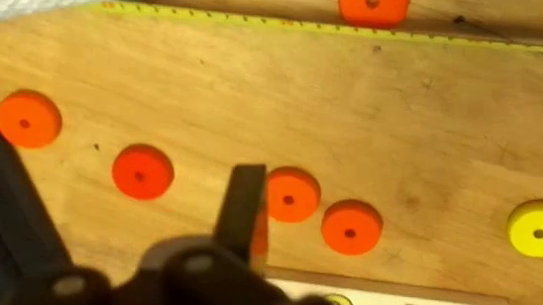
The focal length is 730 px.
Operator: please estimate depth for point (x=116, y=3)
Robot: Maybe 40.2 centimeters.
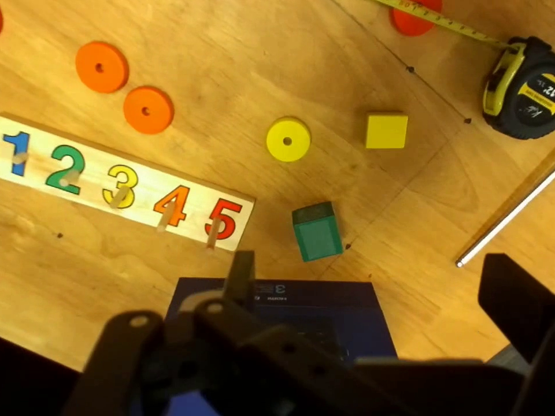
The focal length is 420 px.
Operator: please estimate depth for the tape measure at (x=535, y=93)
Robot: Maybe 30.7 centimeters.
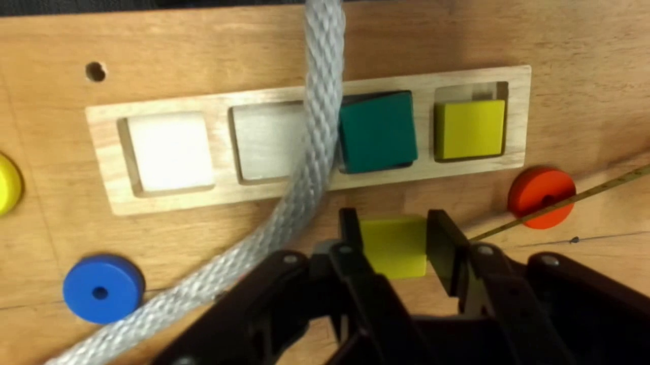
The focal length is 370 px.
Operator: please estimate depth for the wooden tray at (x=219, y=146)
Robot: Maybe 18.1 centimeters.
